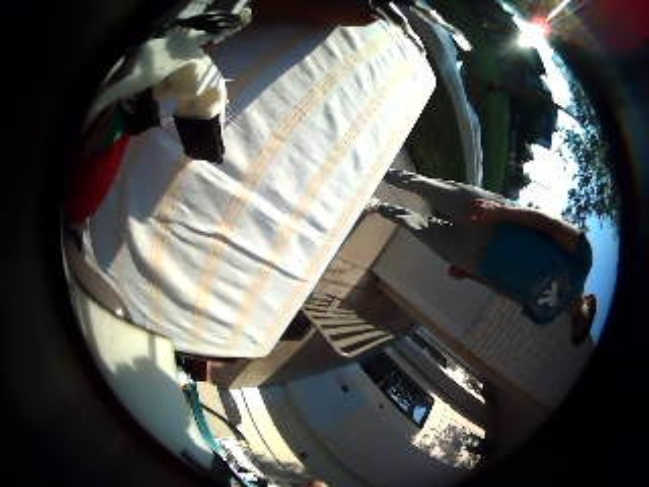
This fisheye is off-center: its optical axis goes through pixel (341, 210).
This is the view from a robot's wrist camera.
closer one? the spot at pixel (347, 260) / the spot at pixel (282, 149)
The spot at pixel (282, 149).
farther from camera: the spot at pixel (220, 199) than the spot at pixel (319, 358)?
No.
Distance of the spot at pixel (347, 260) relative to the spot at pixel (463, 159)?
Approx. 111.2 in.
Estimate the distance that separates the spot at pixel (319, 358) and the spot at pixel (220, 199).
Approx. 119.7 in.
Would you say the spot at pixel (238, 212) or the spot at pixel (463, 159) is farther from the camera?
The spot at pixel (463, 159).
